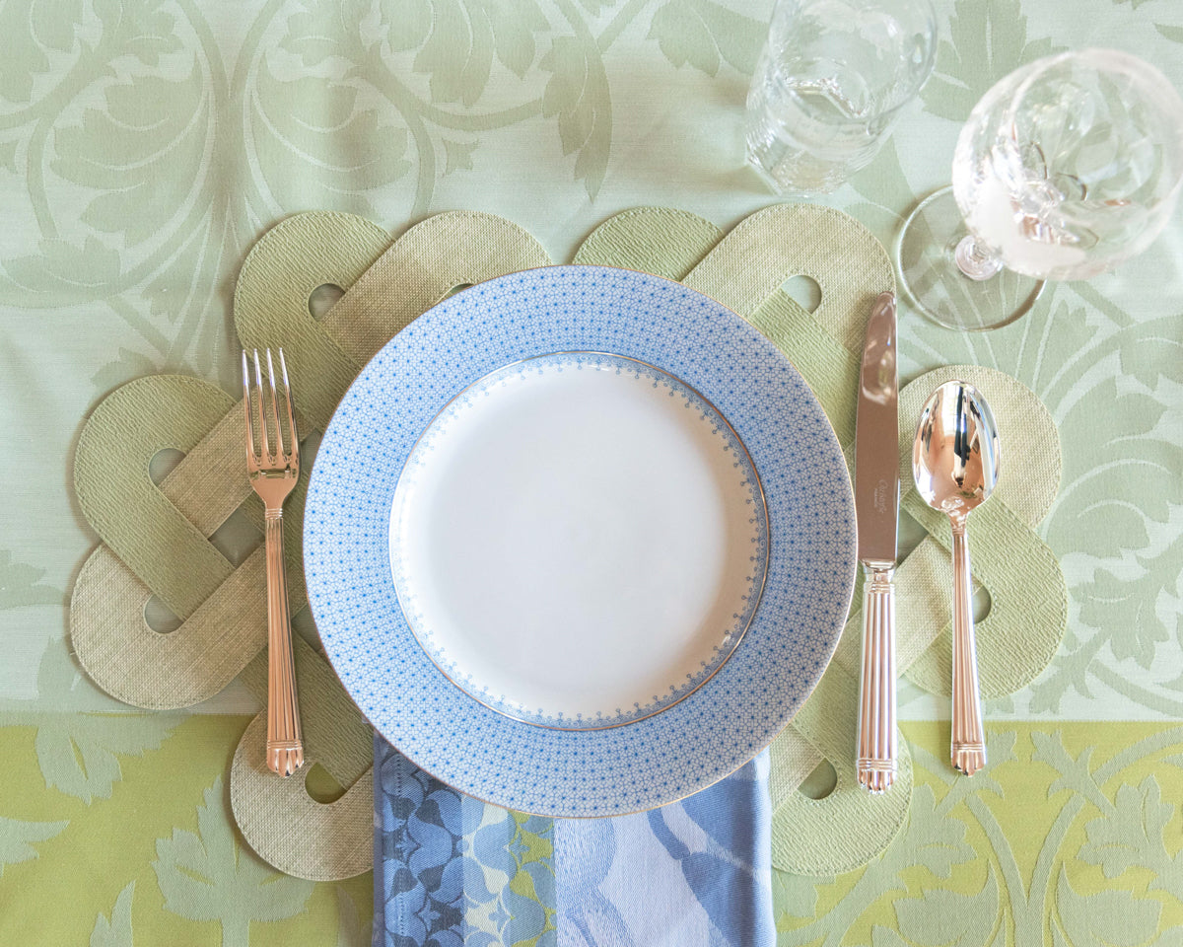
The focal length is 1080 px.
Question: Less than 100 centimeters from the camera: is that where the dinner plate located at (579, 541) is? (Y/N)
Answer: Y.

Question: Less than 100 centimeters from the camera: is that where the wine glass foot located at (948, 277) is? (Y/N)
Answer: Y.

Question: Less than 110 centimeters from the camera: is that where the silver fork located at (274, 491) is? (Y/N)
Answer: Y.

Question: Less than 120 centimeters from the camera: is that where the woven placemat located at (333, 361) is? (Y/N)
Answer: Y.

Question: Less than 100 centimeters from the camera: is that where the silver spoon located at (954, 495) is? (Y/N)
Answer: Y.

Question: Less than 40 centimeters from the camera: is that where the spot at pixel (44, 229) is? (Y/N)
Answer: N.

